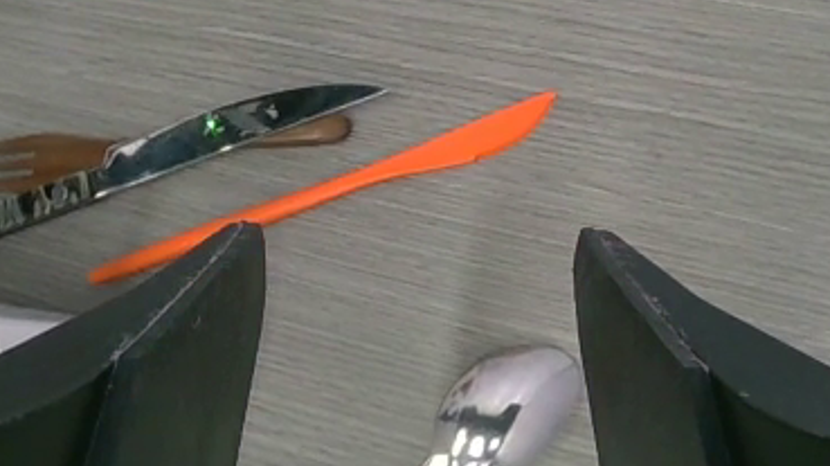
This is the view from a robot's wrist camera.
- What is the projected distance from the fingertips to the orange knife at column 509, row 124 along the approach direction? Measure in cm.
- 12.8 centimetres.
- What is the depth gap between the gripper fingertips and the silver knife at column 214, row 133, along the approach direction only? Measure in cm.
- 13.3 centimetres.
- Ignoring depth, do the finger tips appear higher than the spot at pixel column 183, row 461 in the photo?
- Yes.
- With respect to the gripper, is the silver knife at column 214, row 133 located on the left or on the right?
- Left.
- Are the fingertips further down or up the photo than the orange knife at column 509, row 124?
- Down.
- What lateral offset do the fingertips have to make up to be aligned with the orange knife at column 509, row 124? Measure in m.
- Right 0.030 metres.
